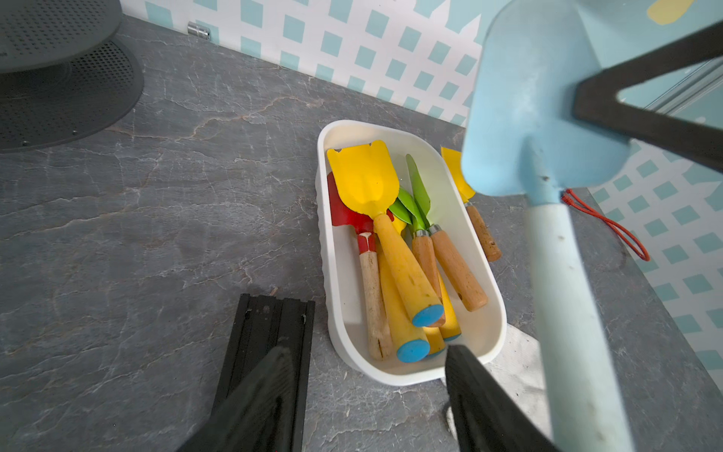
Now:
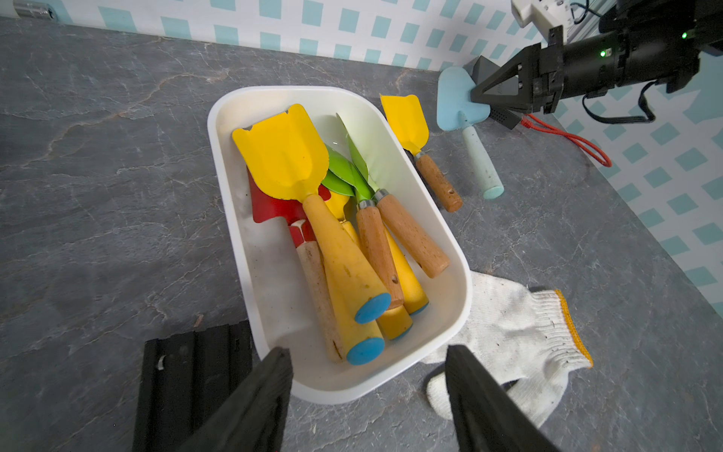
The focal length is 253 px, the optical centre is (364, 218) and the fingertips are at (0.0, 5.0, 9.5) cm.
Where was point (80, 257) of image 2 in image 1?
[201, 217]
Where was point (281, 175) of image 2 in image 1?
[358, 193]
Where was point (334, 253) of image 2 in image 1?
[401, 263]
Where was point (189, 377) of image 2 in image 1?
[267, 332]
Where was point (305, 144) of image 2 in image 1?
[380, 173]
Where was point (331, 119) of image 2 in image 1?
[402, 157]
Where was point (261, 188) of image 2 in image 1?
[342, 199]
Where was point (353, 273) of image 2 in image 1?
[416, 283]
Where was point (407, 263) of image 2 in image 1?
[447, 292]
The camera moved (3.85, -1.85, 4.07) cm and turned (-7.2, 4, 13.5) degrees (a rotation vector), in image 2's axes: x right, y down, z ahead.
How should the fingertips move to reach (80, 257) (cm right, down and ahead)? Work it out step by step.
In image 1: (201, 217)
Lens distortion: small
With the camera's turn undone = (201, 217) rotated by (7.2, -4, -13.5) degrees = (176, 227)
Parallax in x = 176 - 80 = 96 px
Pixels from centre = 176 - 364 = -188 px
Depth = (focal length × move right - pixels from centre × move ahead) / parallax = (253 × 3.85 - (-188) × 4.07) / 96 = (974.05 - (-765.16)) / 96 = 1739.21 / 96 = 18.1 cm
Right of the camera ≈ -20.5 cm
Down from the camera ≈ 2.6 cm
From the fingertips = (right, down, depth) - fingertips = (-20.5, 2.6, 18.1) - (0.0, 5.0, 9.5) = (-20.5, -2.4, 8.6) cm
Would closing now pinch that exact spot? no
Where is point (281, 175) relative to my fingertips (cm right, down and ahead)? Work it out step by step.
In image 1: (358, 193)
Lens distortion: small
With the camera's turn undone = (358, 193) rotated by (7.2, -4, -13.5) degrees = (330, 165)
Parallax in x = 330 - 281 = 49 px
Pixels from centre = 330 - 364 = -34 px
Depth = (focal length × move right - pixels from centre × move ahead) / parallax = (253 × 3.85 - (-34) × 4.07) / 49 = (974.05 - (-138.38)) / 49 = 1112.43 / 49 = 22.7 cm
Right of the camera ≈ -7.5 cm
Down from the camera ≈ -3.7 cm
From the fingertips = (right, down, depth) - fingertips = (-7.5, -3.7, 22.7) - (0.0, 5.0, 9.5) = (-7.5, -8.7, 13.2) cm
Would closing now pinch that exact spot? no
